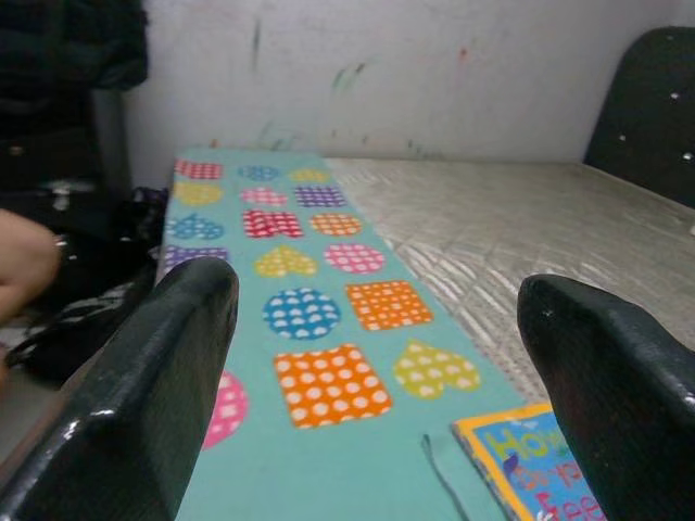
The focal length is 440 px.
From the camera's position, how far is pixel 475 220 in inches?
45.68

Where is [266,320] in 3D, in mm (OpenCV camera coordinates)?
(-133, 95, 685)

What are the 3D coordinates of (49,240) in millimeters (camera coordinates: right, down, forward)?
(-515, -32, 748)

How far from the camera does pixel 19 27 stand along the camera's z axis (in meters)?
0.831

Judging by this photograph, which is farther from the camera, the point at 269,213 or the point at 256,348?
the point at 269,213

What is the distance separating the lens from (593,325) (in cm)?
7.5

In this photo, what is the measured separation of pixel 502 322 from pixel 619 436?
0.725 m

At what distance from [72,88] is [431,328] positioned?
86.0 cm

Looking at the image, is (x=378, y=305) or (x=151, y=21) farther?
(x=151, y=21)

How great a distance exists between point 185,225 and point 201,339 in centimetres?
90.4

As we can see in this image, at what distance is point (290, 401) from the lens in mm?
548

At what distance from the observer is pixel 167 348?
0.216 feet

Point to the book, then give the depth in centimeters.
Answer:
[533, 468], 48.8 centimeters

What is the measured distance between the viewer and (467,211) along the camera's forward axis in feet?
4.004

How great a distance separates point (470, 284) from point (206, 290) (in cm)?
81.7

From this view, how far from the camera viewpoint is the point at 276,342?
2.106 feet

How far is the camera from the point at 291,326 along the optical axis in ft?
2.228

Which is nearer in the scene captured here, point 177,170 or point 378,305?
point 378,305
